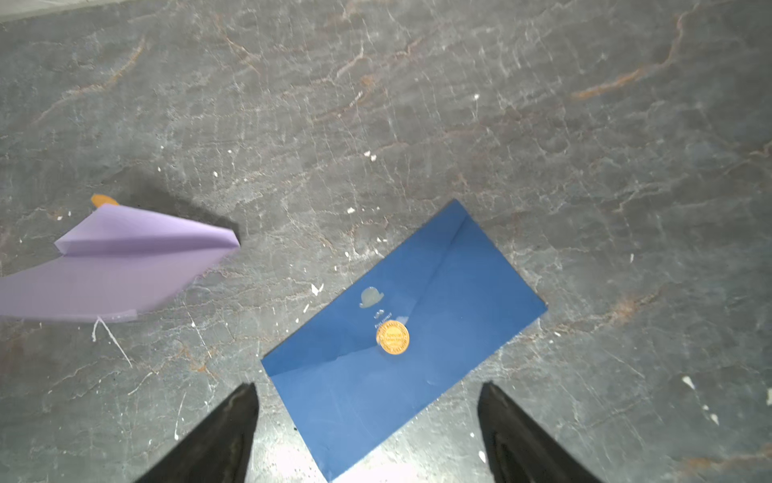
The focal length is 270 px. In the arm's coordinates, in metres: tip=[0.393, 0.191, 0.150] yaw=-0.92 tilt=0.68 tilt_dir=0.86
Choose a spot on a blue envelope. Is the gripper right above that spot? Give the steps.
Blue envelope: at (417, 313)
Where the gripper would land: (400, 341)
Error right in the image ~ 0.015 m
Error up in the image ~ 0.021 m
Image right, in the arm's axes = (cos(yaw), sin(yaw)) = (cos(-0.92), sin(-0.92)) = (0.606, -0.796)
Image up, in the arm's axes = (-sin(yaw), cos(yaw)) = (0.796, 0.606)
Move = error right * image right + error up * image up = 0.015 * (0.606, -0.796) + 0.021 * (0.796, 0.606) = (0.026, 0.001) m
New position = tip + move = (0.393, 0.191) + (0.026, 0.001) = (0.419, 0.192) m
Length of the move = sqrt(0.026**2 + 0.001**2) = 0.026 m
Lined up (within 0.02 m)? 0.026 >= 0.02, so no
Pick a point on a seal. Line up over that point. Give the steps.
Seal: at (393, 337)
Where the gripper would land: (400, 341)
Error right in the image ~ -0.006 m
Error up in the image ~ 0.002 m
Image right, in the arm's axes = (cos(yaw), sin(yaw)) = (cos(-0.92), sin(-0.92)) = (0.606, -0.796)
Image up, in the arm's axes = (-sin(yaw), cos(yaw)) = (0.796, 0.606)
Move = error right * image right + error up * image up = -0.006 * (0.606, -0.796) + 0.002 * (0.796, 0.606) = (-0.002, 0.006) m
New position = tip + move = (0.393, 0.191) + (-0.002, 0.006) = (0.391, 0.197) m
Length of the move = sqrt((-0.002)**2 + 0.006**2) = 0.006 m
Lined up before moving (within 0.02 m)? 0.006 < 0.02, so yes
